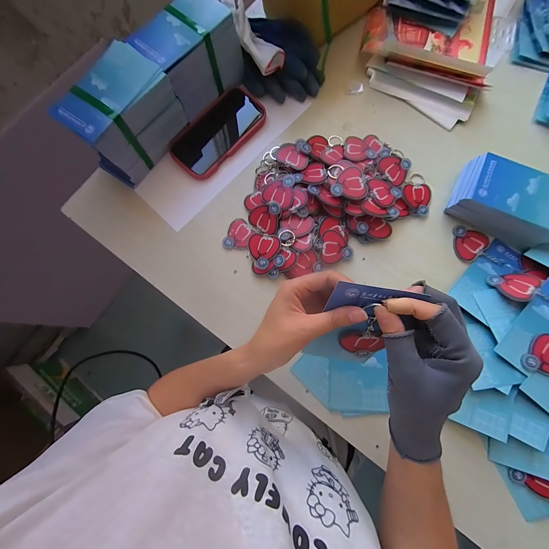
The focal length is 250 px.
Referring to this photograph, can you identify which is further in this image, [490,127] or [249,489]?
[490,127]

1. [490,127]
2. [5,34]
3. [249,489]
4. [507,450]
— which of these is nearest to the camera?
[249,489]

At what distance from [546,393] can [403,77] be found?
0.523 meters

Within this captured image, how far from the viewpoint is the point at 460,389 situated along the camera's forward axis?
201 millimetres

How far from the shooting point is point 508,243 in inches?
14.67

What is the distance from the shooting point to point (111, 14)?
2.260ft

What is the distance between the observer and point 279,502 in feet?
0.674

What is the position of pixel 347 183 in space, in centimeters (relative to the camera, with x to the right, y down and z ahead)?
(10.9, -13.6, 37.1)

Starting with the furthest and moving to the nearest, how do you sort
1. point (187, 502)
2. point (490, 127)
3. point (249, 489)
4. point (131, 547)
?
1. point (490, 127)
2. point (249, 489)
3. point (187, 502)
4. point (131, 547)

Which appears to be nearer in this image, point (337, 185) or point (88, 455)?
point (88, 455)

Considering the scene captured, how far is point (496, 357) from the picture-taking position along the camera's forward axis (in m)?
0.318

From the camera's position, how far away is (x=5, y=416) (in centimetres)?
87.8

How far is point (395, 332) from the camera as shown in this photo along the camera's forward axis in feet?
0.665

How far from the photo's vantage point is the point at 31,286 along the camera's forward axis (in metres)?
0.921

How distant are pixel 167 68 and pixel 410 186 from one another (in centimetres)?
39.2

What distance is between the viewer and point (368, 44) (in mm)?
469

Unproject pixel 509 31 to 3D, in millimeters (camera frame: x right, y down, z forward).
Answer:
(440, -456, 464)

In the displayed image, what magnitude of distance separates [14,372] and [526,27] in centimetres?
164.5

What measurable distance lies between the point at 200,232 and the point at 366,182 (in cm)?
26.8

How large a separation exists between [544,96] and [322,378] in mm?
617

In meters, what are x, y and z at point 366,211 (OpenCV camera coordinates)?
(0.137, -0.094, 0.370)

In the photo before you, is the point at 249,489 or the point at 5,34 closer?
the point at 249,489

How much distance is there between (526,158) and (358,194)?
312 millimetres
